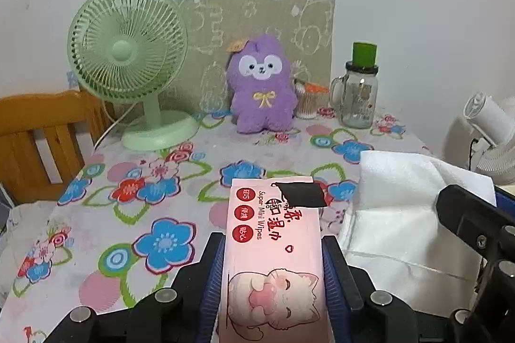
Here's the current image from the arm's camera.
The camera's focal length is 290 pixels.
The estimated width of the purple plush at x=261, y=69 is 0.13 meters.
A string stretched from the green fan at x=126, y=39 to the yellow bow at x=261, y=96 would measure 0.29 meters.
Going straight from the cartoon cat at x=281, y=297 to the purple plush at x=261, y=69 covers 0.55 meters.
